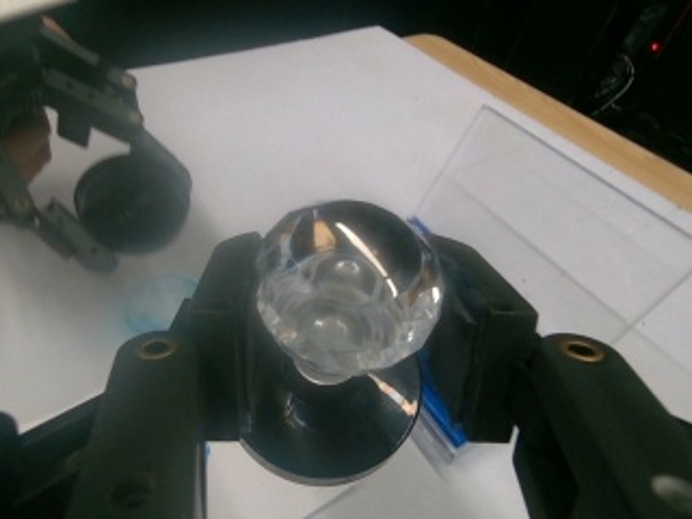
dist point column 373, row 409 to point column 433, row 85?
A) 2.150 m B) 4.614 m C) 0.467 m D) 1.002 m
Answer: C) 0.467 m
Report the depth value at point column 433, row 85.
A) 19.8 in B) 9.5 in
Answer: A) 19.8 in
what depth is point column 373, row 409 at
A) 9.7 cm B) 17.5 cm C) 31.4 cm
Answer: A) 9.7 cm
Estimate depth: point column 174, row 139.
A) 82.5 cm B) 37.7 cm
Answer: B) 37.7 cm
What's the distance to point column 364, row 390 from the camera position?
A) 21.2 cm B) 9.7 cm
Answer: B) 9.7 cm
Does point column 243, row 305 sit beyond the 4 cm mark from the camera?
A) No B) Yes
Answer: B) Yes
